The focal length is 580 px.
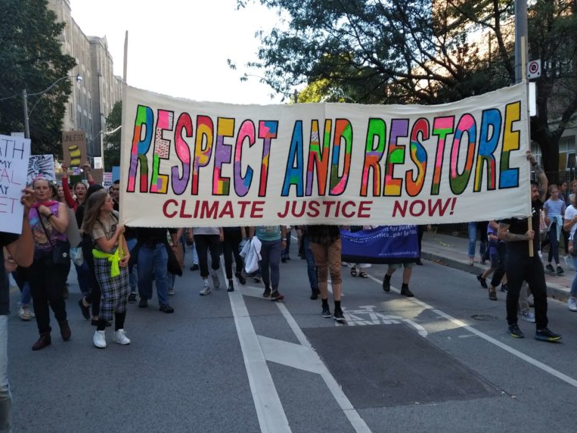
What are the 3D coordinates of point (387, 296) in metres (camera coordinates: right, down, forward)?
(1.57, 1.26, 9.01)

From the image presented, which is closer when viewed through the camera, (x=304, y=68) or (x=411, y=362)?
(x=411, y=362)

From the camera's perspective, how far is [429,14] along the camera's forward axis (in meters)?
17.3

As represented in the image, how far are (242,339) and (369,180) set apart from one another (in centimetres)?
225

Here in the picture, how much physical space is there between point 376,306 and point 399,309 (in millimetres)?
339

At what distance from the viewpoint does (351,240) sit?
9.54 metres

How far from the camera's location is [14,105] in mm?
33657

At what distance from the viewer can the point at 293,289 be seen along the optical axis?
9632 millimetres

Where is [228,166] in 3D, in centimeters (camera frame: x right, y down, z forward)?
(-55, -46, 535)

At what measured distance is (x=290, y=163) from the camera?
5.56m

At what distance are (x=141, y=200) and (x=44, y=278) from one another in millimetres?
1934

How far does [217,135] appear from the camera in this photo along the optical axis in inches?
208

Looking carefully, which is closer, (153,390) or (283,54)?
(153,390)

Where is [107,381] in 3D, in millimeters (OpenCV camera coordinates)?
(-1561, 1432, 5071)

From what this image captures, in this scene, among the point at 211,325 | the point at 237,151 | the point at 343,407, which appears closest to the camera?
the point at 343,407

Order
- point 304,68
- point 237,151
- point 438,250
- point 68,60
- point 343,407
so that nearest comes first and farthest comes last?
point 343,407
point 237,151
point 438,250
point 304,68
point 68,60

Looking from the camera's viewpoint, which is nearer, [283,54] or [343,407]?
[343,407]

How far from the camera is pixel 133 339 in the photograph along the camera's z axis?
6474mm

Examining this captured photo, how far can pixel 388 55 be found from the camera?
17.6m

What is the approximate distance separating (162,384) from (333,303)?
3853 millimetres

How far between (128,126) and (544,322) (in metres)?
4.72

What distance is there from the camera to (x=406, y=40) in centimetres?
1762

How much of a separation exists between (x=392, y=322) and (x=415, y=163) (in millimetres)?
2334
